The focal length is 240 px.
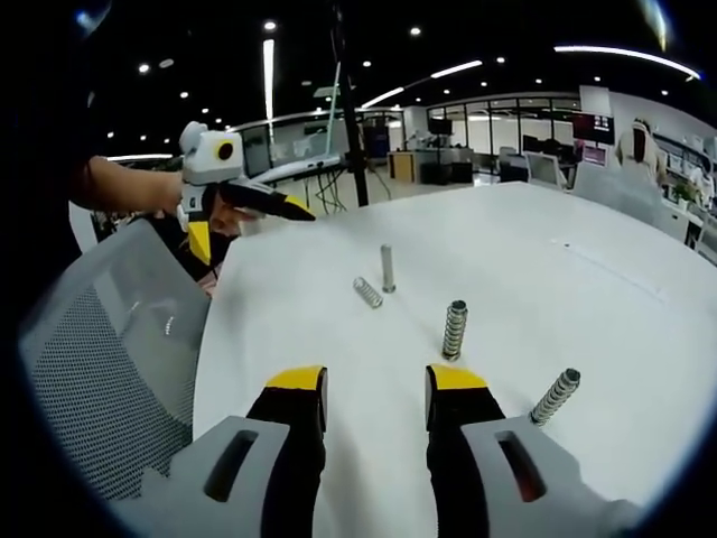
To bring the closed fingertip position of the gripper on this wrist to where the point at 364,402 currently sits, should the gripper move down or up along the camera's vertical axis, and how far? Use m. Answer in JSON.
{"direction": "down", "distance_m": 0.044}

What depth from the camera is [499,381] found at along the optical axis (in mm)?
154

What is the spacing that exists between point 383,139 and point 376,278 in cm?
612.9

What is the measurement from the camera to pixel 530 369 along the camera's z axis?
0.154m

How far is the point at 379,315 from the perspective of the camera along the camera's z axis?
0.252 m

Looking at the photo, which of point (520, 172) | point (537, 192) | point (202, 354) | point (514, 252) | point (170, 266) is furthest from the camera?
point (520, 172)

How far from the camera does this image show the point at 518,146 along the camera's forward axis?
434.3cm

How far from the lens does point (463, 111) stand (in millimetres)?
4908

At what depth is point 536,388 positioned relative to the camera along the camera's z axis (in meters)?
0.136

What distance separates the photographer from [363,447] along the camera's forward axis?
0.412ft

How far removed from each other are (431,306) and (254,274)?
29.2cm

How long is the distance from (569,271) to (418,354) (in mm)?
277

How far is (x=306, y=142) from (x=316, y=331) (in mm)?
5767

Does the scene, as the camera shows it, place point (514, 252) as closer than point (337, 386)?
No

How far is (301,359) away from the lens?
0.205 m

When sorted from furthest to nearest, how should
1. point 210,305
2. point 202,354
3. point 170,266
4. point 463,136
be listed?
point 463,136 → point 210,305 → point 170,266 → point 202,354

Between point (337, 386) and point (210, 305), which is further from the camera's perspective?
point (210, 305)

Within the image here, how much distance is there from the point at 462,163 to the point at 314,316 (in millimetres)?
5336

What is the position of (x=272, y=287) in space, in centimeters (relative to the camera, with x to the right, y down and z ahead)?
(-13.9, 3.4, 32.9)

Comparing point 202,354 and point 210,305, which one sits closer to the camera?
point 202,354

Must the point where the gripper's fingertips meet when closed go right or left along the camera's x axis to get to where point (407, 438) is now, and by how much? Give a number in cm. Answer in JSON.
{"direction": "right", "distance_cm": 2.3}

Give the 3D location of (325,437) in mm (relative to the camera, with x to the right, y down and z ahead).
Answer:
(-30, 123, 134)

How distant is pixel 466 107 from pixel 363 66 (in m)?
2.908

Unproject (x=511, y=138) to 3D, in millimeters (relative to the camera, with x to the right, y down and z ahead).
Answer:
(3500, -3068, 4423)

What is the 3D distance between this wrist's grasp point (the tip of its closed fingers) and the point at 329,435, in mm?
68

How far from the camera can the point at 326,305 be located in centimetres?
27.8

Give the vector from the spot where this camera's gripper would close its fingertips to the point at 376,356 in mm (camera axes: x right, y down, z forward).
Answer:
(4, 21, 75)
